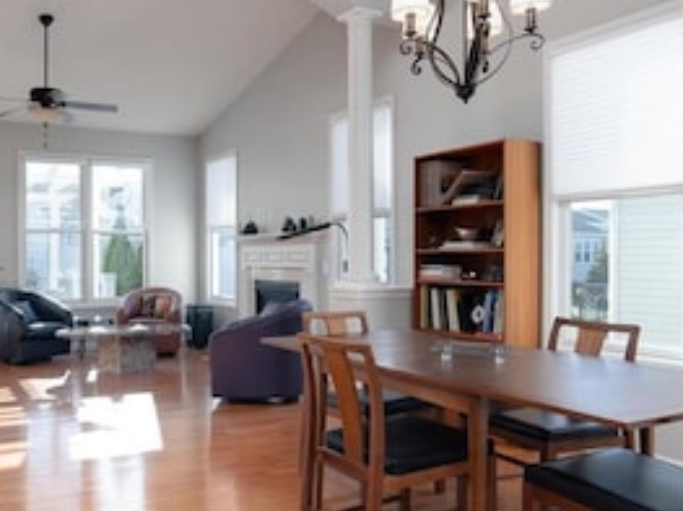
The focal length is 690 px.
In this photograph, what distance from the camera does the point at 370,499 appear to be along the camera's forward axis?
235 centimetres

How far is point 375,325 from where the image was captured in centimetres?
499

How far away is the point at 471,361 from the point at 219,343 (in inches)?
113

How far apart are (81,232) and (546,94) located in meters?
5.75

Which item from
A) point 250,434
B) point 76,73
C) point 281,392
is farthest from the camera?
point 76,73

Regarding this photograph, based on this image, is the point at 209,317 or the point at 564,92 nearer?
the point at 564,92

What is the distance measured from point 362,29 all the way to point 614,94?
1.73m

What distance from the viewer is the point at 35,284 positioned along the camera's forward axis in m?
7.81

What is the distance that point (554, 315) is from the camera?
458 cm

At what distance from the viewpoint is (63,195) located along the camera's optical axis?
8.05 meters

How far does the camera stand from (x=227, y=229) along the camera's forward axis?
836cm

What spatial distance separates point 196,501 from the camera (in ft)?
10.1

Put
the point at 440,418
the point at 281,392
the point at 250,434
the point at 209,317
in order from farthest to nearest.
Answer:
1. the point at 209,317
2. the point at 281,392
3. the point at 250,434
4. the point at 440,418

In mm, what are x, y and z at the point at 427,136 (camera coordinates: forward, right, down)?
(5420, 577, -887)

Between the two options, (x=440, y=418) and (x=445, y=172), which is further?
(x=445, y=172)

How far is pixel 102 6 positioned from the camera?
583cm

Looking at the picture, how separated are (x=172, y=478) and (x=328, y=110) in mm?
4240

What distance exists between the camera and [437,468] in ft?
8.18

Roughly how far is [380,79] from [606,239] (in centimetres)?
235

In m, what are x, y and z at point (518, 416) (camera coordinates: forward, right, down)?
(2.89, 0.67, 0.65)

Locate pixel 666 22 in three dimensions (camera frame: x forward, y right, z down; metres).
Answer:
(4.08, 1.64, -1.22)

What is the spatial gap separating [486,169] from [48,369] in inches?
180

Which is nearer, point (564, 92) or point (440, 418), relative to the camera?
point (440, 418)
